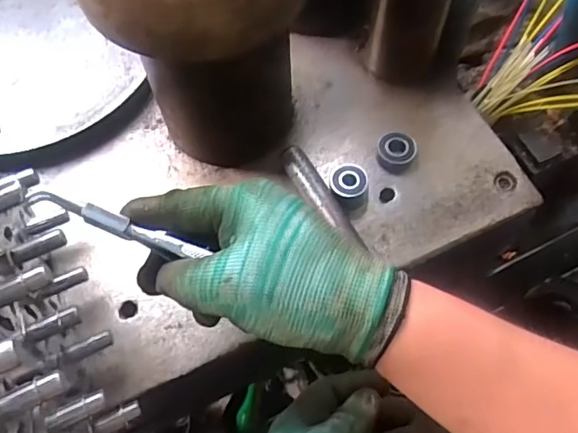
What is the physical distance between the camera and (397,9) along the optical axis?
1.450 ft

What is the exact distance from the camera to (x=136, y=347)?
0.393 metres

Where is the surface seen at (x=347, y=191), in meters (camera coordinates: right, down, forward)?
(0.047, -0.020, 0.428)

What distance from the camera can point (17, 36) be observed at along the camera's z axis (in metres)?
0.511

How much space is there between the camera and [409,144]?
1.496ft

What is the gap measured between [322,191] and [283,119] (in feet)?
0.269

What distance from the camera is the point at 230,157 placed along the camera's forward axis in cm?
45.5

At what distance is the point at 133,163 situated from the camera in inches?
18.50

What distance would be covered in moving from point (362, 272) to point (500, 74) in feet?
1.285

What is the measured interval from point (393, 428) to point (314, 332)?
0.147 metres

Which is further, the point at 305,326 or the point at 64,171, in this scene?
the point at 64,171

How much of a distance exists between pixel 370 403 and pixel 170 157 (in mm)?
263

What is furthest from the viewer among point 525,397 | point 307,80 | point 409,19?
point 307,80

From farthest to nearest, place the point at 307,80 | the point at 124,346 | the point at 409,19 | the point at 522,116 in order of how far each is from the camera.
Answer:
the point at 522,116 → the point at 307,80 → the point at 409,19 → the point at 124,346

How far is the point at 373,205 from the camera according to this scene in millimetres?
441

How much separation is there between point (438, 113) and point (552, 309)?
316mm

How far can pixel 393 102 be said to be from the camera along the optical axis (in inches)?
19.48

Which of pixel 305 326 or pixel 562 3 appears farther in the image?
pixel 562 3

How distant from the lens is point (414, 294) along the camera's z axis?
0.271 metres

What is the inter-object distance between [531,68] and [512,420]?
16.46 inches

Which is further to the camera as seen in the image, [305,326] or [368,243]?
[368,243]

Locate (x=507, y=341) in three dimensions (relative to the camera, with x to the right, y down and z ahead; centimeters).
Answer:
(11.2, 6.4, 26.6)

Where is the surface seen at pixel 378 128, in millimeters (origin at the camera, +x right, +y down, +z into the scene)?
(81, -79, 476)
